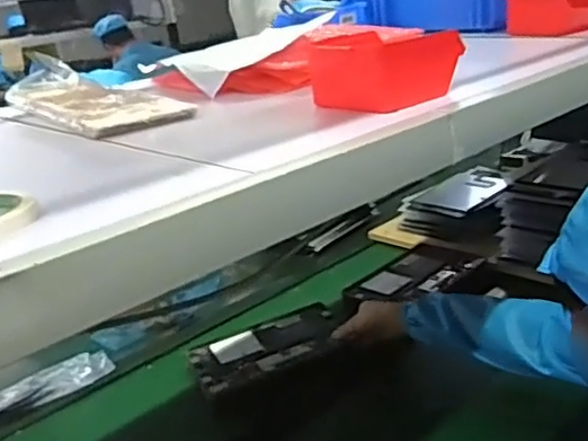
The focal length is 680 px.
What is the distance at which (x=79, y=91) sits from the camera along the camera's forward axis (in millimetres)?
992

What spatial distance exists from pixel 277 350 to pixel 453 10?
66.9cm

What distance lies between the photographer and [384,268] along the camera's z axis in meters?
1.415

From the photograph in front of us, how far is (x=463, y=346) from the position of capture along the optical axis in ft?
3.045

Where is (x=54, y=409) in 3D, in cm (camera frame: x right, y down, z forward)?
(-36.9, 29.6, 112.6)

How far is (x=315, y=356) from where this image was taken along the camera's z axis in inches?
41.47

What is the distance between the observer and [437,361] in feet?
3.360

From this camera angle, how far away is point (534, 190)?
1286mm

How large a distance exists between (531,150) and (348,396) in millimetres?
1219

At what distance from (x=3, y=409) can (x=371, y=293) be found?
0.636m

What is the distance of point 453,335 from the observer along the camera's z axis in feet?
3.072

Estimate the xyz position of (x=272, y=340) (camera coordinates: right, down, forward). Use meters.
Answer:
(-0.032, 0.204, 1.182)

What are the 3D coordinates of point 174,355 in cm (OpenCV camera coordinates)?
(-19.8, 22.9, 119.3)

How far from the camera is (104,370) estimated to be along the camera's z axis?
3.928 ft

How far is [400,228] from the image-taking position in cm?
156.5
